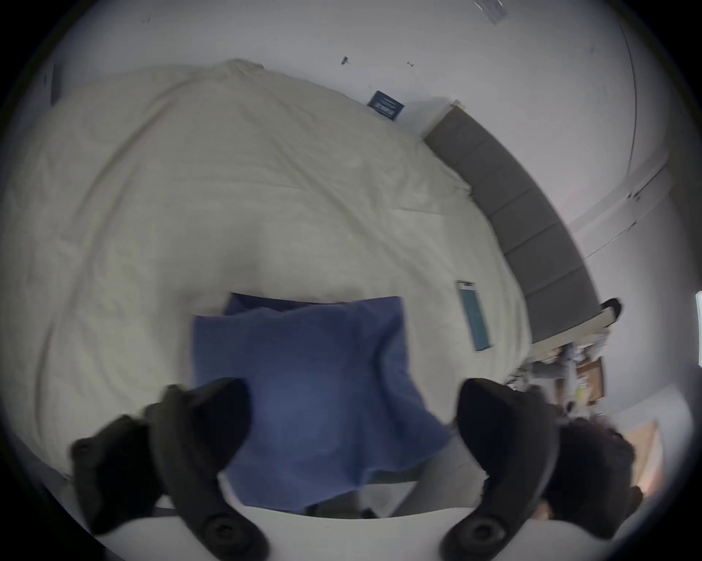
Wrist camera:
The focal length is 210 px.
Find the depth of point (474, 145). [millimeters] About 686mm.
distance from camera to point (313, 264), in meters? Somewhere near 0.263m.
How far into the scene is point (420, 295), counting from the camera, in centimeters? Approximately 34.5cm.
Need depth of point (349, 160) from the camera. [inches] That's 16.1in.
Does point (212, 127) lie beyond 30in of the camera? nope
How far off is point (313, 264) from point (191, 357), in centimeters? About 17.8cm apart.
